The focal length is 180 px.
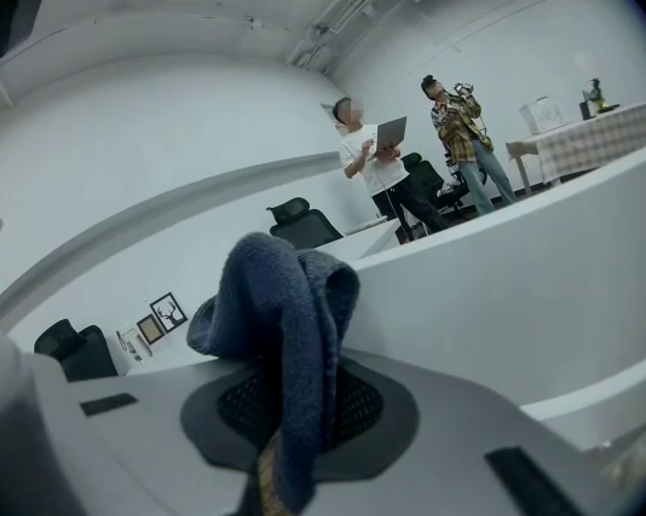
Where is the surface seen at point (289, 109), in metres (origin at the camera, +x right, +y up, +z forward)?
(-0.319, 1.520, 1.546)

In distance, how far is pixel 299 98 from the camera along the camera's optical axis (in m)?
1.671

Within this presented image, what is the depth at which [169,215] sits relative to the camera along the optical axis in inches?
36.62

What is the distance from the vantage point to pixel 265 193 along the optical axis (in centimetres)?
137.8

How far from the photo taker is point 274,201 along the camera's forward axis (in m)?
1.416

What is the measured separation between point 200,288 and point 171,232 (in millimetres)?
401

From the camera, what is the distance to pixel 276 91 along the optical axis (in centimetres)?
148.3

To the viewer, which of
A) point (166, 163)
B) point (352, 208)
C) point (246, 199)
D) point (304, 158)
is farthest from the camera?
point (352, 208)

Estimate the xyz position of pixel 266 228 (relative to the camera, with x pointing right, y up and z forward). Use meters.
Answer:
(-0.425, 0.221, 1.338)

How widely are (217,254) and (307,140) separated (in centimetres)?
135.4

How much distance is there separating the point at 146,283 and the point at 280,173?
131.1 cm

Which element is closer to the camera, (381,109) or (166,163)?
(166,163)

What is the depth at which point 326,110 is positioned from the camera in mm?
1928

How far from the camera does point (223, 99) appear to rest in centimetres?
110.9

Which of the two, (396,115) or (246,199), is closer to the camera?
(246,199)

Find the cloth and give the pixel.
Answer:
[283, 312]

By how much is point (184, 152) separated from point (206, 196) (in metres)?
0.329

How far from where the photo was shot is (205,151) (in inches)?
38.98
